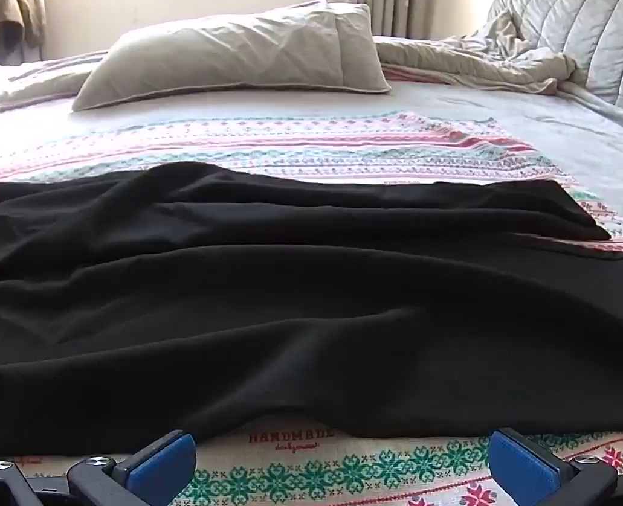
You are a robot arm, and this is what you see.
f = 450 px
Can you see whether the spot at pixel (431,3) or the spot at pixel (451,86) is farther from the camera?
The spot at pixel (431,3) is further away.
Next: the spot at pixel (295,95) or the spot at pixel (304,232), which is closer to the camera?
Pretty sure it's the spot at pixel (304,232).
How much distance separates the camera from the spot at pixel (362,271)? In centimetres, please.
About 28 cm from the camera.
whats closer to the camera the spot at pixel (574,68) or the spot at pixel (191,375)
The spot at pixel (191,375) is nearer the lens.
